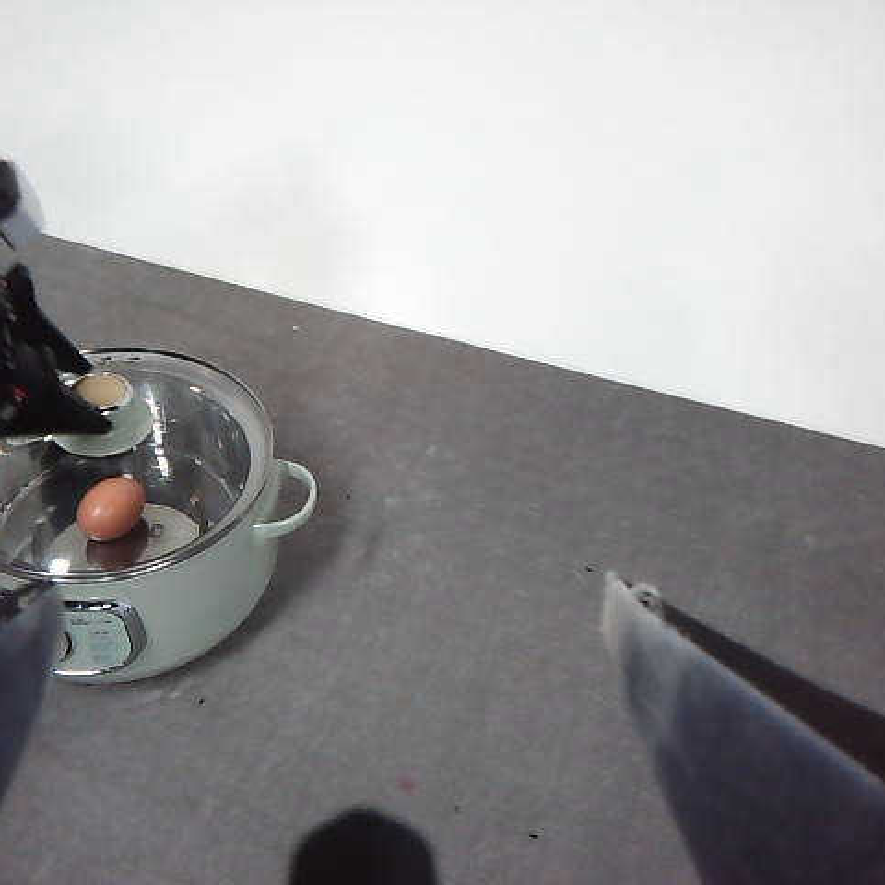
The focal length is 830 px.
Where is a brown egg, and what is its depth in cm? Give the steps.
Location: (109, 511)
Edges: (85, 533), (137, 481)
Apparent span = √((137 − 85)² + (533 − 481)²) = 74 px
Physical span ≈ 5.4 cm
Distance = focal length × physical span ÷ apparent span = 830 × 5.4 ÷ 74 = 60.6 cm
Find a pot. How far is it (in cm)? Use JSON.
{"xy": [155, 598], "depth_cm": 53.9}
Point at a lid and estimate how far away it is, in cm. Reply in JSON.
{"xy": [8, 496], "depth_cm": 64.4}
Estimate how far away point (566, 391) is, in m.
0.896
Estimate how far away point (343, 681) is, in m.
0.624
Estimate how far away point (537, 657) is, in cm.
65.1
